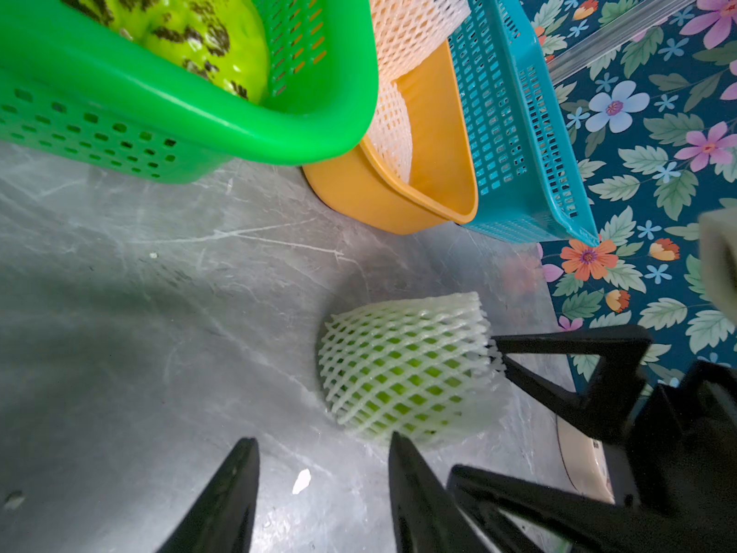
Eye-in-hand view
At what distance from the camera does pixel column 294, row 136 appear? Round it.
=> The depth is 9 centimetres.
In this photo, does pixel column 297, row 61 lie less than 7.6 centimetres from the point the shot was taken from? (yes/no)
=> no
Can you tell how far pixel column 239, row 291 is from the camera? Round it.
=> Around 16 centimetres.
